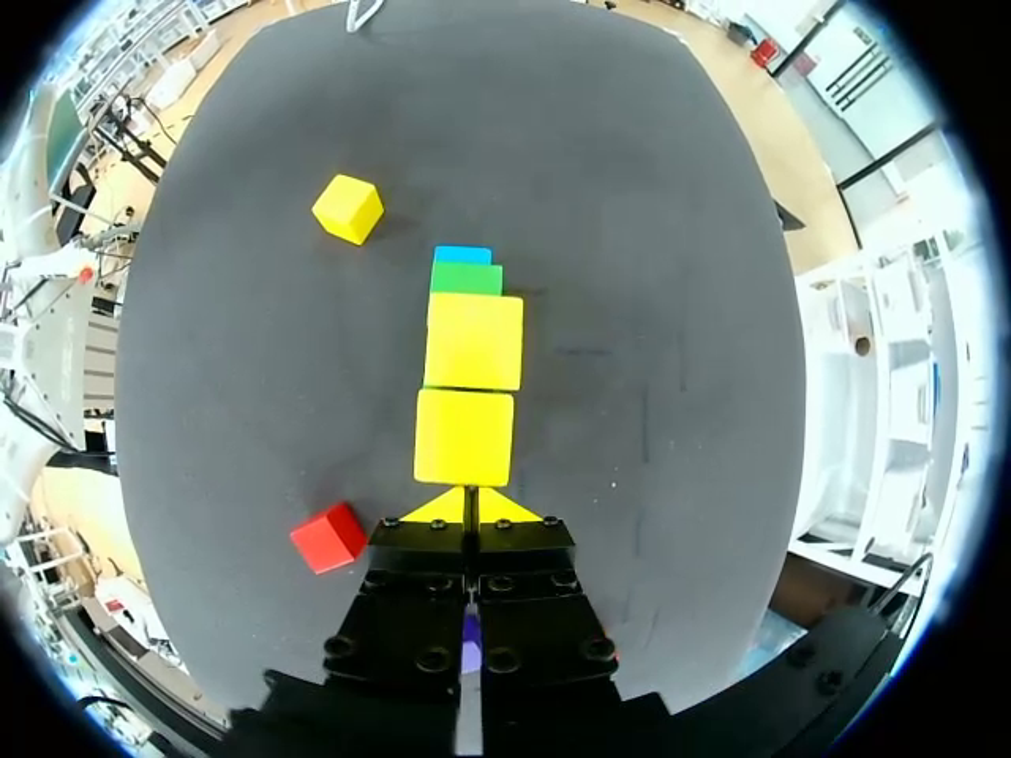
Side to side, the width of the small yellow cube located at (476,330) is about 0.029 m.
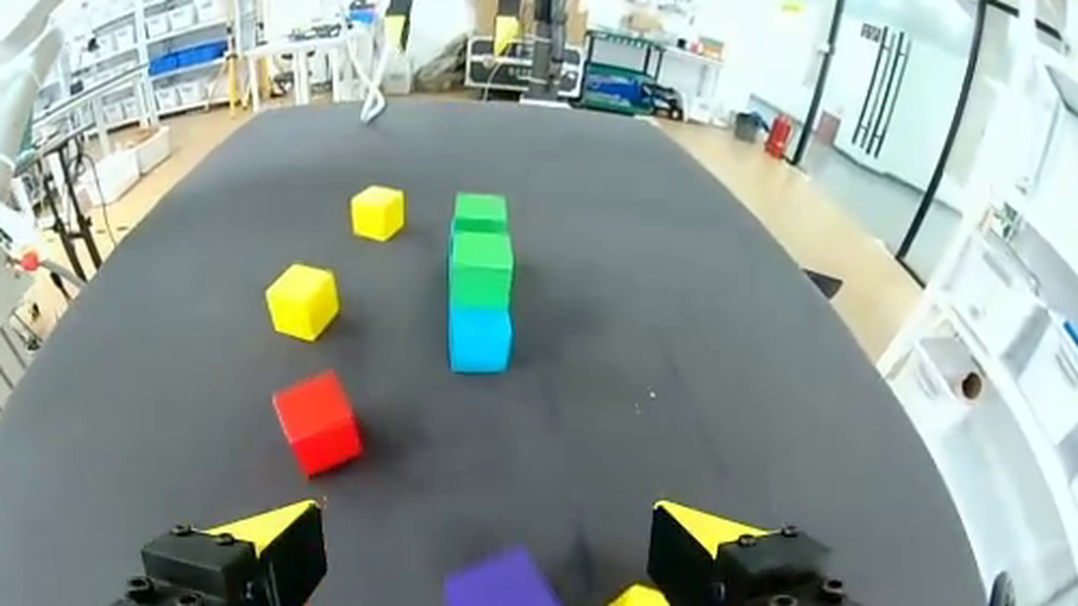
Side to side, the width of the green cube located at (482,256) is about 0.031 m.
